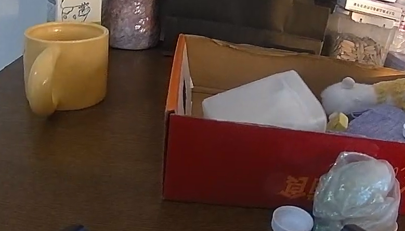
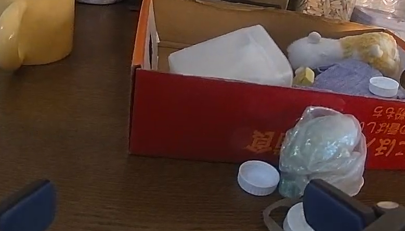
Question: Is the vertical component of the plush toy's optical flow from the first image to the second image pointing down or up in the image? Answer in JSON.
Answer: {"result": "up"}

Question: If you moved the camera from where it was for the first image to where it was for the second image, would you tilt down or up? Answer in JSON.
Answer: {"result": "down"}

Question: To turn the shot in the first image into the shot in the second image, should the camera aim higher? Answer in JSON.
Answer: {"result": "no"}

